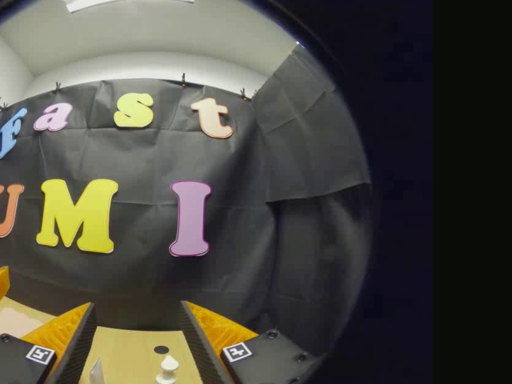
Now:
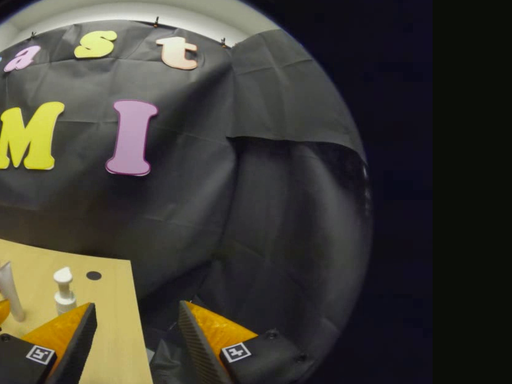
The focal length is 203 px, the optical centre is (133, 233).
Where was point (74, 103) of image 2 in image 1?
[127, 182]
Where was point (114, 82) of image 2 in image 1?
[163, 159]
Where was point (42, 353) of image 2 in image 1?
on the gripper
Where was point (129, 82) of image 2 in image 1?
[178, 159]
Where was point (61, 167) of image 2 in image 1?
[121, 251]
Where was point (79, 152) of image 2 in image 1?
[139, 236]
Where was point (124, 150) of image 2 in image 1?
[185, 233]
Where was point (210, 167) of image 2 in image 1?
[256, 234]
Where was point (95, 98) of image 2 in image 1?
[147, 176]
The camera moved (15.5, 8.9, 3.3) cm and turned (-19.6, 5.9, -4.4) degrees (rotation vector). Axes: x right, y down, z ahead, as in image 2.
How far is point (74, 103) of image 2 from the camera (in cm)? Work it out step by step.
Match in image 1: (127, 182)
Lens distortion: too large to triangulate
Estimated depth: about 63.5 cm
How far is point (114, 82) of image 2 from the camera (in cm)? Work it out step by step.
Match in image 1: (163, 159)
Lens distortion: too large to triangulate
Estimated depth: about 61.0 cm
